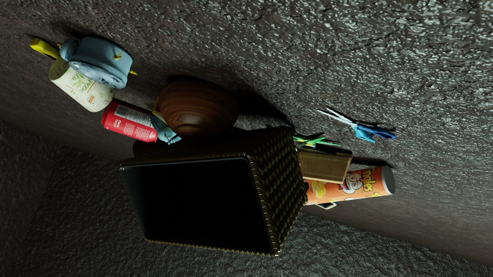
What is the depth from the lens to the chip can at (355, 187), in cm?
80.5
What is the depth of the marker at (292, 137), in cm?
77.5
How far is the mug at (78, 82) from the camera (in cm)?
65.9
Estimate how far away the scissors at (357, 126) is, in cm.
55.4
